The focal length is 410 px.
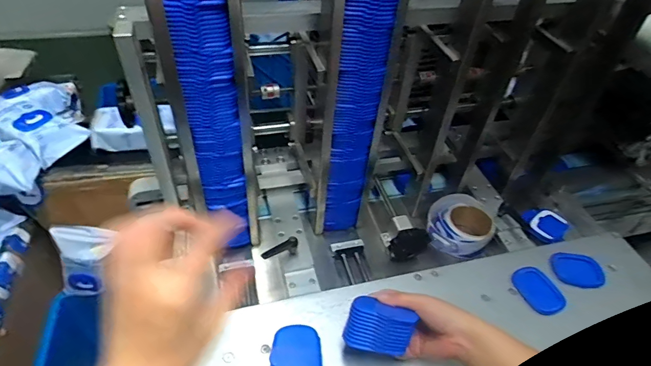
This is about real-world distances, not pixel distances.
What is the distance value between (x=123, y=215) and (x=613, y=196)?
1.238 m

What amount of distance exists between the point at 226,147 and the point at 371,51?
0.235 m

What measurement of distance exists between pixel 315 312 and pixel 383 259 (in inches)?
7.45

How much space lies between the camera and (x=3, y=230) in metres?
0.945

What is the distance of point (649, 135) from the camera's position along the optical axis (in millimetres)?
838

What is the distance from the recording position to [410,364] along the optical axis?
1.825 feet

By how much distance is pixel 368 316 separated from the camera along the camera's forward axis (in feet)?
1.655

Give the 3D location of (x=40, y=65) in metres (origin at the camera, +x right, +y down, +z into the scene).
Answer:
(-1.341, -0.555, 1.930)

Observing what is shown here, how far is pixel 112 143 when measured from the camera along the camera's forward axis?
1.028 m

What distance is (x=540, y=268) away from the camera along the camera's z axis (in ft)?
2.231

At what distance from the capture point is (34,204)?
0.974 metres

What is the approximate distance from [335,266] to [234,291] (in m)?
0.176

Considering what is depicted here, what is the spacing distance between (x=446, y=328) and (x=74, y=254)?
943 mm

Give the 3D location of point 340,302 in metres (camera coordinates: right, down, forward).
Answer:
(0.022, 0.180, 0.616)

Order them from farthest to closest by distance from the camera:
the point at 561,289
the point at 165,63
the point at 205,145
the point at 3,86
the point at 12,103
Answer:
the point at 3,86
the point at 12,103
the point at 561,289
the point at 205,145
the point at 165,63

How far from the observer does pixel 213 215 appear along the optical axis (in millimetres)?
661

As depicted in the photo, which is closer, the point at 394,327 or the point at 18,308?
the point at 394,327

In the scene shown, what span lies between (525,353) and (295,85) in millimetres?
518

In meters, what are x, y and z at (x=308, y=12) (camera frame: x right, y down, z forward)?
(-0.023, -0.233, 0.559)

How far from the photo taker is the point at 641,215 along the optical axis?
1.001 m

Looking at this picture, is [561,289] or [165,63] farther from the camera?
[561,289]

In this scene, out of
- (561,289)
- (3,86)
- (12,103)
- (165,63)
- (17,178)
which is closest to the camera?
(165,63)
